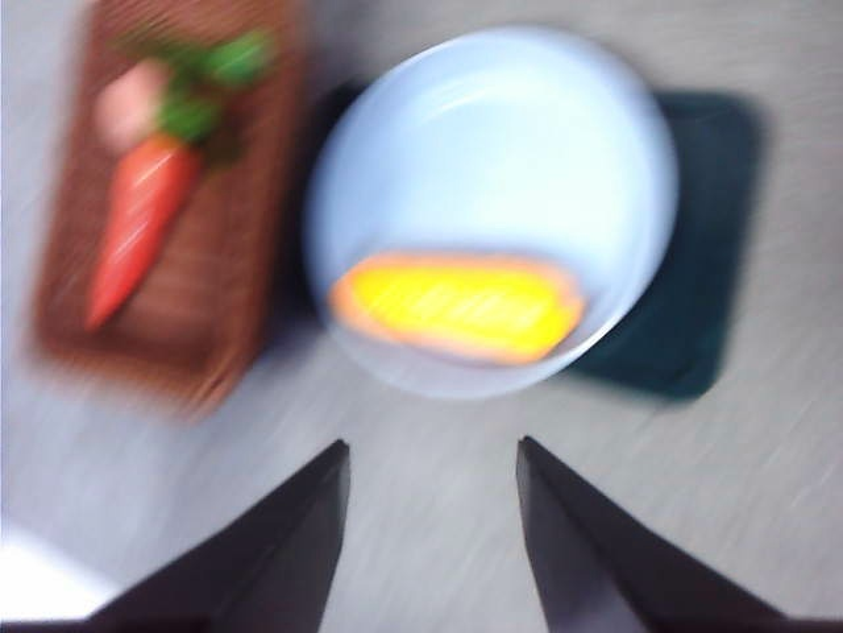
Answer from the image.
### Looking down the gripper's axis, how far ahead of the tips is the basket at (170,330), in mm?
286 millimetres

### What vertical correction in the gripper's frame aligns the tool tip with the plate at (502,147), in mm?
Up 38 millimetres

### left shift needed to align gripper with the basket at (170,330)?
Yes

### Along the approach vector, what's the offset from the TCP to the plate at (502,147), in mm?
252 millimetres

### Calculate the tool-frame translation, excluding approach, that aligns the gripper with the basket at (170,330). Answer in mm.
Left 185 millimetres / down 91 millimetres

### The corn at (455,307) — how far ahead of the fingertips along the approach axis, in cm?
18.2 centimetres

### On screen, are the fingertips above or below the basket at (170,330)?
Below

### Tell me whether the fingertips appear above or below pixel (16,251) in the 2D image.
Below

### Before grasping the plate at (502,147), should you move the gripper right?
Yes

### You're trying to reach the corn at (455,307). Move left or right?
Right

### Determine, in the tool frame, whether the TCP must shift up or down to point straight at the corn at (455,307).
Down

